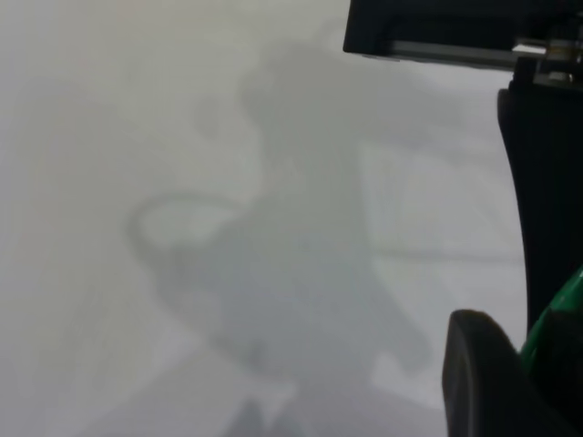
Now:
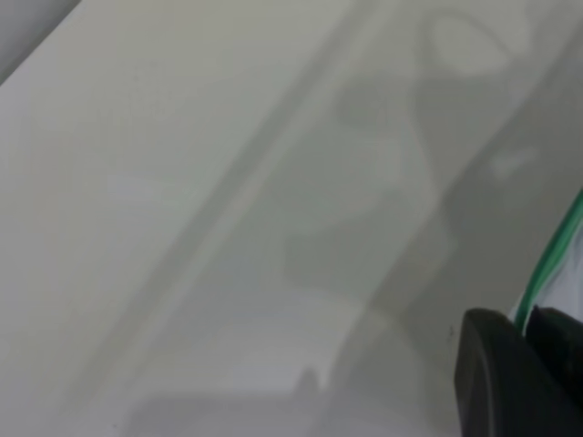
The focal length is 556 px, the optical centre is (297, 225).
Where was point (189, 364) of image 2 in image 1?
out of view
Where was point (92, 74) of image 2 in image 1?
out of view
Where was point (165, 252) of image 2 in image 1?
out of view
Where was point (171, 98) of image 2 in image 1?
out of view
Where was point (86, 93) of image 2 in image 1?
out of view
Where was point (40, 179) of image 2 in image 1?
out of view
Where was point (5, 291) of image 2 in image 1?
out of view
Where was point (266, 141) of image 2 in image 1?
out of view
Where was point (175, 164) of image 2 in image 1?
out of view
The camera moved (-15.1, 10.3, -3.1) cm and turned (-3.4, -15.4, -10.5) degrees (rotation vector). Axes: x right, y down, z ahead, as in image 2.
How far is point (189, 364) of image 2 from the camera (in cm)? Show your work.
Match in image 1: out of view, so can't triangulate
Depth by eye ≈ 25.5 cm
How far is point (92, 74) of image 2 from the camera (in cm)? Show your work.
Match in image 1: out of view, so can't triangulate
Depth by eye ≈ 29.0 cm
